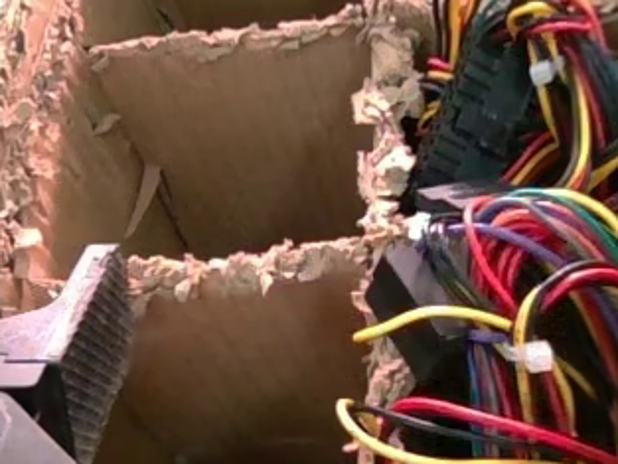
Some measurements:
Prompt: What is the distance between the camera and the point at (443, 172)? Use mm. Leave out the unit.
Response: 210

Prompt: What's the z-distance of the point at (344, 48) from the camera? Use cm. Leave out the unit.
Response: 25.3

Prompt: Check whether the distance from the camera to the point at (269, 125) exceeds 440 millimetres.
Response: no

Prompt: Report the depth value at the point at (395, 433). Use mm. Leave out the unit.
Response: 173

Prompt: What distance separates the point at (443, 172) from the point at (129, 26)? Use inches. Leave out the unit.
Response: 5.9

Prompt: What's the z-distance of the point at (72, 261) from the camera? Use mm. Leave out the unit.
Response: 251

